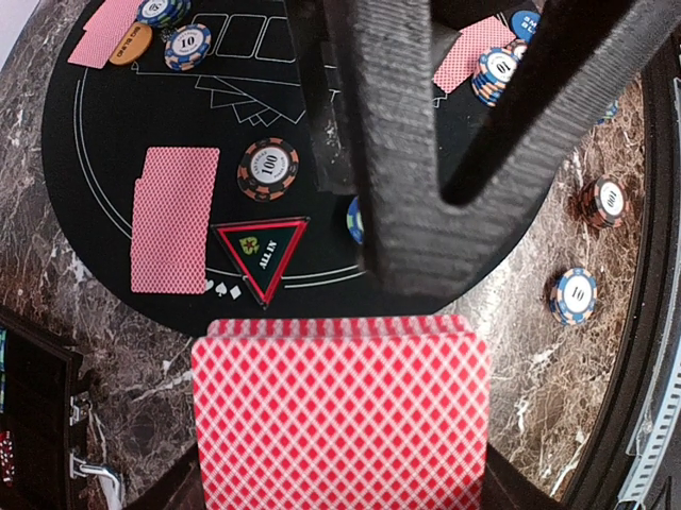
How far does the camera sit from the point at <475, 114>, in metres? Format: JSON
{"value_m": 0.251}
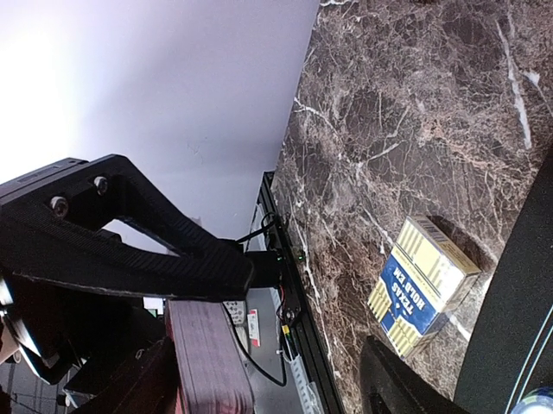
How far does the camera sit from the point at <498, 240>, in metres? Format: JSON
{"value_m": 0.139}
